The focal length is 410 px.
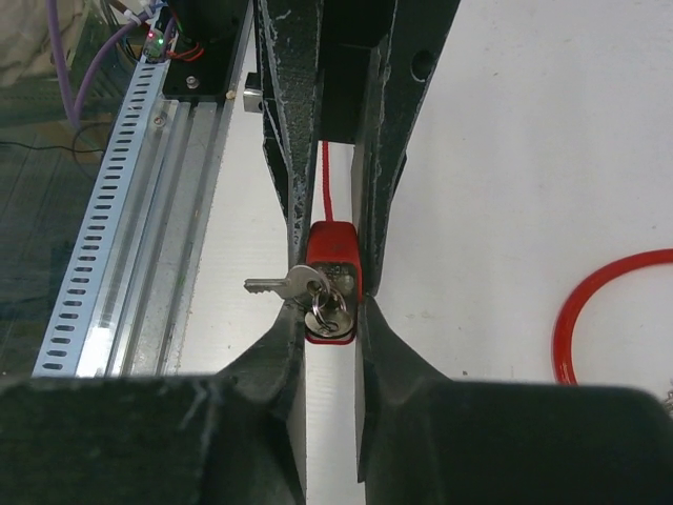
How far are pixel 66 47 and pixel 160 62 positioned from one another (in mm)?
443

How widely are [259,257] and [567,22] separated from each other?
0.414 m

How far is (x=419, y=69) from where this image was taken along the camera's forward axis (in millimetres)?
132

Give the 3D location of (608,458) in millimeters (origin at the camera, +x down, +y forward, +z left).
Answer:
(15, 31, -20)

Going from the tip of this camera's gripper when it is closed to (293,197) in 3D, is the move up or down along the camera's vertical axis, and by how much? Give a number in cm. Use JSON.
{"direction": "up", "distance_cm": 3.7}

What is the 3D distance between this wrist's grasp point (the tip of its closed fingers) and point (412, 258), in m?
0.217

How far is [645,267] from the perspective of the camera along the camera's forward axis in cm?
33.7

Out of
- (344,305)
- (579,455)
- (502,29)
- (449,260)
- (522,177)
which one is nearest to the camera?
(579,455)

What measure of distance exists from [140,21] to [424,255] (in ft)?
1.451

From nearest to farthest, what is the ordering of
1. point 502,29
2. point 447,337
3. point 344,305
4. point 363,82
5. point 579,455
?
point 579,455 < point 344,305 < point 363,82 < point 447,337 < point 502,29

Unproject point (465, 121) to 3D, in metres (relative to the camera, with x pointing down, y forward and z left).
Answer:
(-0.132, 0.403, -0.126)

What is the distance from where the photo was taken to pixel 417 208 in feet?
1.222

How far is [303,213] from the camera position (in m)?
0.139

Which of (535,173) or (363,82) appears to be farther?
(535,173)

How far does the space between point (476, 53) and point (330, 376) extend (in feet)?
1.193

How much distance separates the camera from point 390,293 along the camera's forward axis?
34.6 centimetres

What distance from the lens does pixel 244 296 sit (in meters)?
0.355

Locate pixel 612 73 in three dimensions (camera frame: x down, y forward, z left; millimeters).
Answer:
(-185, 411, -278)

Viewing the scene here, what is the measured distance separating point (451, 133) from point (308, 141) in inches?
11.90

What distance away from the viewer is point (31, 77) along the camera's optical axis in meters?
0.713

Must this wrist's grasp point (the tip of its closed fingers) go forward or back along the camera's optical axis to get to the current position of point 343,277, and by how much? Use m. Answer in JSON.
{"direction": "back", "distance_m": 0.020}

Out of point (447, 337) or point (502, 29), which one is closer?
point (447, 337)

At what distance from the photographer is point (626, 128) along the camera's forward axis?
1.266 feet

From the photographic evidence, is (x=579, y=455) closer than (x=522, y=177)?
Yes

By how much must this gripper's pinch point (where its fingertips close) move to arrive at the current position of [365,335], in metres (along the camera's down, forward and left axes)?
(0.002, -0.046, -0.008)

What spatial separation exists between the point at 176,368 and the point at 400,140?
0.287 metres

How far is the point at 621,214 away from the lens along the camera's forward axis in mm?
356
